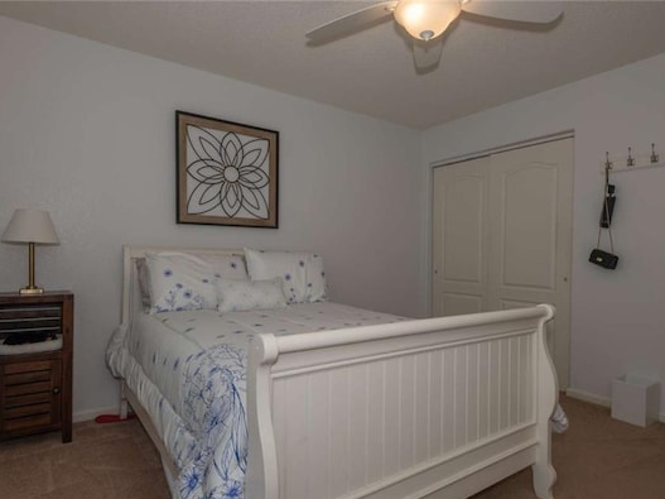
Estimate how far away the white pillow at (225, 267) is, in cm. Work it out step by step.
Edge pixels: (196, 255), (243, 259)
True span: about 31.1 cm
Apparent span = sqrt((243 - 196)^2 + (259 - 255)^2) = 47 px
Focal length: about 430 px
Depth = focal length * true span / apparent span = 430 * 31.1 / 47 = 284.5 cm
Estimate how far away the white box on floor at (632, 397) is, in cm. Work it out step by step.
Edge pixels: (635, 374), (635, 425)
True span: about 31.6 cm
Apparent span = 425 - 374 = 51 px
Depth = focal length * true span / apparent span = 430 * 31.6 / 51 = 266.4 cm
